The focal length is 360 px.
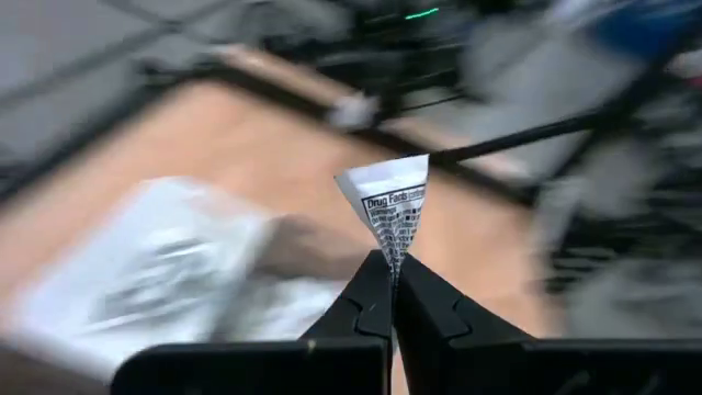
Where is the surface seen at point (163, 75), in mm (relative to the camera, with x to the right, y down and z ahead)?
(-350, -232, 649)

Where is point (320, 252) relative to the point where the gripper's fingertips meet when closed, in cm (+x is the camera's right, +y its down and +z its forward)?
(-5.1, 4.5, 33.3)

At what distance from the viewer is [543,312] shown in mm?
543

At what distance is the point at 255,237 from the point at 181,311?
0.11 metres

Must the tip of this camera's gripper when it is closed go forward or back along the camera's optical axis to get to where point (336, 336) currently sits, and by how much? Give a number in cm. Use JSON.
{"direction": "back", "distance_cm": 5.1}

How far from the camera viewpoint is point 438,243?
573 millimetres

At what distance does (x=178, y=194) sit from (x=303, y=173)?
0.23 meters

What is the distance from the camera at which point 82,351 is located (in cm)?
30.1

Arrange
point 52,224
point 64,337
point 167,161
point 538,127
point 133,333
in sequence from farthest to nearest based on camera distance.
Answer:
point 538,127
point 167,161
point 52,224
point 133,333
point 64,337

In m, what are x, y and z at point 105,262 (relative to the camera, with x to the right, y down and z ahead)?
(-0.258, 0.064, 0.365)

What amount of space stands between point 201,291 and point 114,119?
34.5cm

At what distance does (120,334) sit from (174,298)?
54 mm

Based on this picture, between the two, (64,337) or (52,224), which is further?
(52,224)

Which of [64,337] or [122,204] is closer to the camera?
[64,337]

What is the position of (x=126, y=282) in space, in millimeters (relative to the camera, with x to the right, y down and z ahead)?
(-235, 84, 364)

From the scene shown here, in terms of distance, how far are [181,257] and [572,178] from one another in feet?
2.34

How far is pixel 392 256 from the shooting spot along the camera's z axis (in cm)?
9.4

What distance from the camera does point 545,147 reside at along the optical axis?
74.2 centimetres

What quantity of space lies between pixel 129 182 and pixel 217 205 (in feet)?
0.55

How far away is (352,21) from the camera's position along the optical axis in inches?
20.46

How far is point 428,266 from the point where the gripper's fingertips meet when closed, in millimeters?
441

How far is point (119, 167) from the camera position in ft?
1.61

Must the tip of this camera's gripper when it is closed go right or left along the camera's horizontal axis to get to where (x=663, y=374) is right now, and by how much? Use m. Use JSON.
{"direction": "right", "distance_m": 0.020}

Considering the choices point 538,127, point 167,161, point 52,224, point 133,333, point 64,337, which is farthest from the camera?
point 538,127

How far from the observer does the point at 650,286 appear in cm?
176.1

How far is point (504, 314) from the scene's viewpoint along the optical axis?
51.3 centimetres
